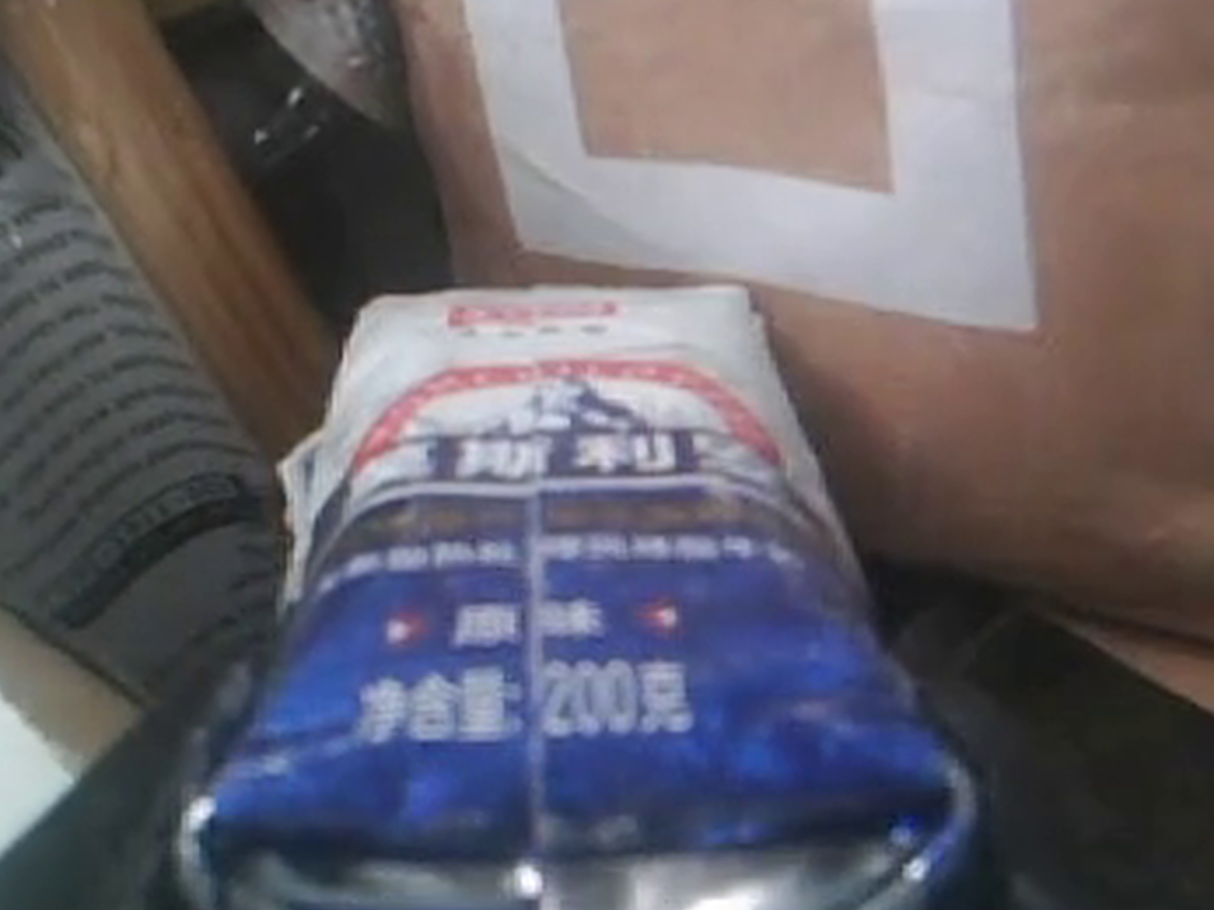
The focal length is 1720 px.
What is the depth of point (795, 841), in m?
0.088
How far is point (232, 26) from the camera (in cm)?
21.3
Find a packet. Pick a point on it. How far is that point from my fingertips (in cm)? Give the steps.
Where the fingertips would meet: pixel (568, 807), depth ≈ 12.0 cm
Packet: pixel (586, 845), depth ≈ 8.7 cm
Ahead = object depth - fingertip depth = 8.7 - 12.0 = -3.3 cm
Right of the fingertips ≈ 0.1 cm
Down from the fingertips ≈ -0.7 cm
Straight-line distance = sqrt(ahead^2 + right^2 + down^2) = sqrt((-3.3)^2 + 0.1^2 + (-0.7)^2) = 3.4 cm
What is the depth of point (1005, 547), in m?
0.191
